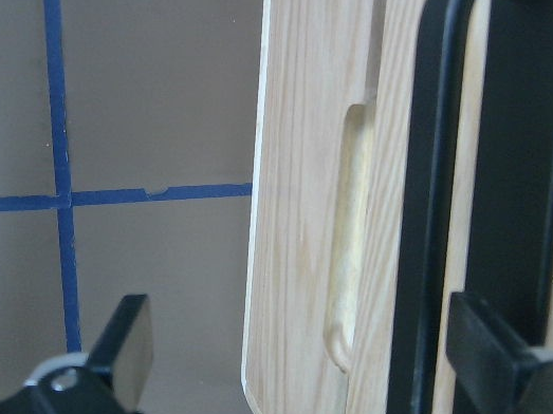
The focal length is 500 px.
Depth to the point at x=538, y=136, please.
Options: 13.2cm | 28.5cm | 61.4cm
13.2cm
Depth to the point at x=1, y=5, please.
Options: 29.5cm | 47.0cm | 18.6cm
29.5cm
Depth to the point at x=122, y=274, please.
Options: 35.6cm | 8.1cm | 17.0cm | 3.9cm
35.6cm
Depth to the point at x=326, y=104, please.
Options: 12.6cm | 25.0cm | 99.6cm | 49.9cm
25.0cm
